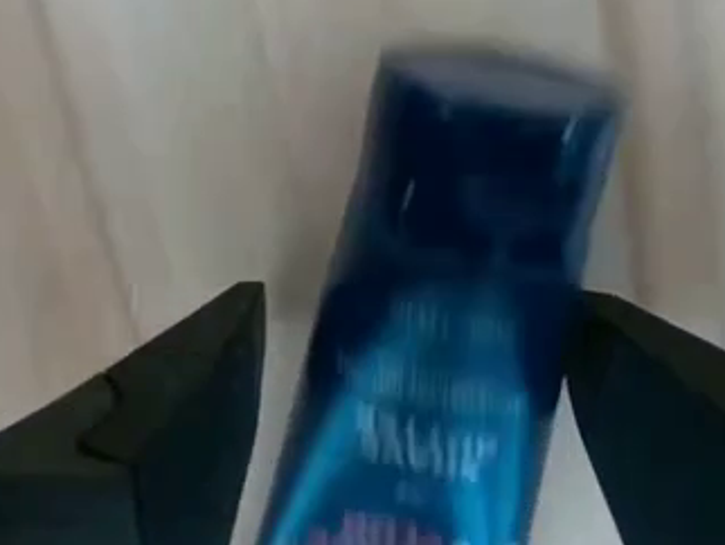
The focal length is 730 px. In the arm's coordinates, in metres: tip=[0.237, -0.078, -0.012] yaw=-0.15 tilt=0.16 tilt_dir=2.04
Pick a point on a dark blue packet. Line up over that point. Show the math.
Dark blue packet: at (469, 332)
Spot straight below the gripper: (415, 311)
Gap right in the picture: about 0.006 m
Gap up in the picture: about 0.007 m, after correcting for the viewing angle (in raw pixels, the point is below the landing spot)
Picture right, in the arm's axes = (cos(yaw), sin(yaw)) = (cos(-0.15), sin(-0.15)) = (0.989, -0.149)
Picture up, in the arm's axes = (-sin(yaw), cos(yaw)) = (0.149, 0.989)
Move = gap right * picture right + gap up * picture up = 0.006 * (0.989, -0.149) + 0.007 * (0.149, 0.989) = (0.007, 0.006) m
Target = tip + move = (0.237, -0.078) + (0.007, 0.006) = (0.244, -0.072) m
Length of the move = sqrt(0.007^2 + 0.006^2) = 0.009 m
Lined up before the move (within 0.02 m)? 0.009 < 0.02, so yes
